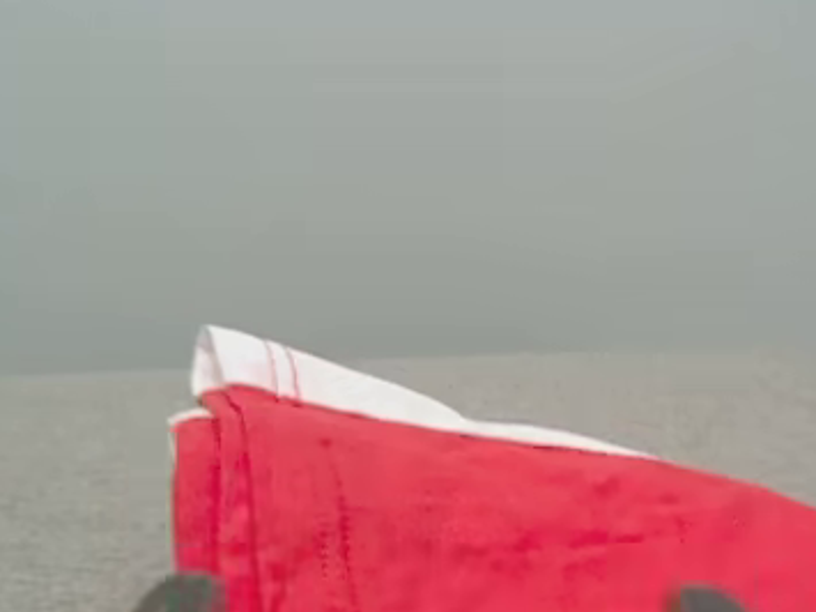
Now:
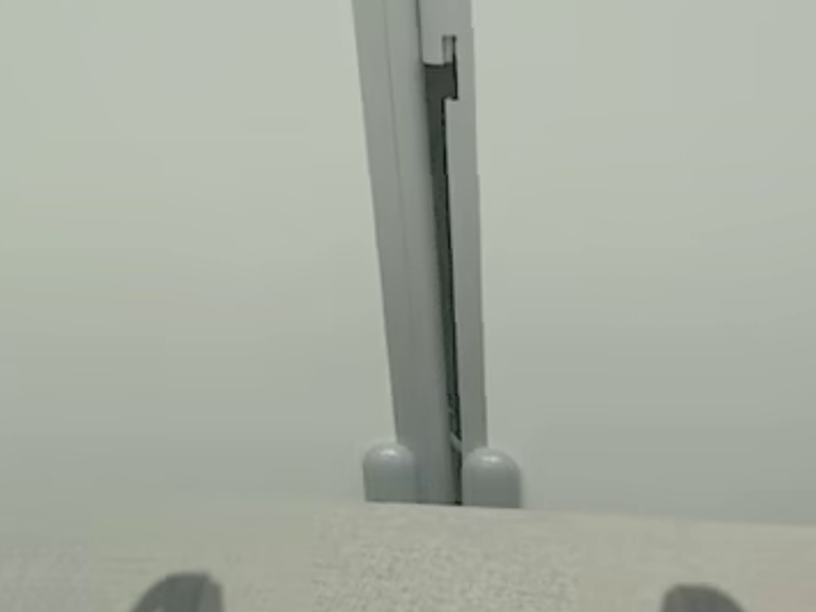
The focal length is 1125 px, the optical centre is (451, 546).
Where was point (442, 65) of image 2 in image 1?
out of view
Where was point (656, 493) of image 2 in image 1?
out of view
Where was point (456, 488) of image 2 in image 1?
out of view
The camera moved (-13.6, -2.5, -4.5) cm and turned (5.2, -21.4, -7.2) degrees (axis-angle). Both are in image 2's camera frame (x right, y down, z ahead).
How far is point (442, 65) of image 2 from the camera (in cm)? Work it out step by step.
In image 1: out of view, so can't triangulate
Depth by eye ≈ 64.3 cm
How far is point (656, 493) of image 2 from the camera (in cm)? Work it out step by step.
In image 1: out of view, so can't triangulate
Depth by eye ≈ 74.5 cm
